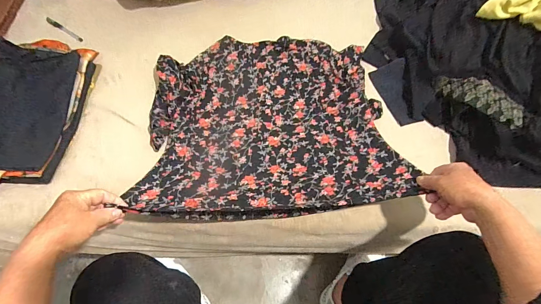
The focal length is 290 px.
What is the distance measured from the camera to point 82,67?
2.220 feet

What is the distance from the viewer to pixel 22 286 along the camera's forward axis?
32.6cm

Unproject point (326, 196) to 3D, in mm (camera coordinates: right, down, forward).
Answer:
(104, 82, 534)

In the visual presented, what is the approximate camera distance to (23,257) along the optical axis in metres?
0.342

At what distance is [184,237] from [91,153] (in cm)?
27.6

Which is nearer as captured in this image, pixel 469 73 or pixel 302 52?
pixel 469 73

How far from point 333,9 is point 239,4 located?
0.291 m

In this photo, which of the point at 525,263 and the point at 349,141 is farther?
the point at 349,141

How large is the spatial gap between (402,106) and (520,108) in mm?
222

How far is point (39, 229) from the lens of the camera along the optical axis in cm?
37.3

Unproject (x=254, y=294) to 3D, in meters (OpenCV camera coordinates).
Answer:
(-0.048, 0.417, 0.837)

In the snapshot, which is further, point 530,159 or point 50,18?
point 50,18

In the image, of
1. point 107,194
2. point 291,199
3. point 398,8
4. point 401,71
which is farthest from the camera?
point 398,8

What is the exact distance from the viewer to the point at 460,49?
65.5 cm

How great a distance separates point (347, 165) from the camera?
0.599 metres

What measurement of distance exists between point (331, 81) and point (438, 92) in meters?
0.248

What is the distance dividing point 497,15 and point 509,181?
0.358 m

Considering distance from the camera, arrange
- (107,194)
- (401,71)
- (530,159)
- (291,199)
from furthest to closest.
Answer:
(401,71) → (530,159) → (291,199) → (107,194)

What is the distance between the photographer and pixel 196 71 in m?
0.734

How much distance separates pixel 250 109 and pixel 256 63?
0.148 metres

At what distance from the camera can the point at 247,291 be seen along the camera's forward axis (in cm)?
83.9

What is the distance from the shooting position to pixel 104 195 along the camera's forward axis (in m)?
0.462

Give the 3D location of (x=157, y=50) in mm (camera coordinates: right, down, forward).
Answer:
(-301, -269, 778)
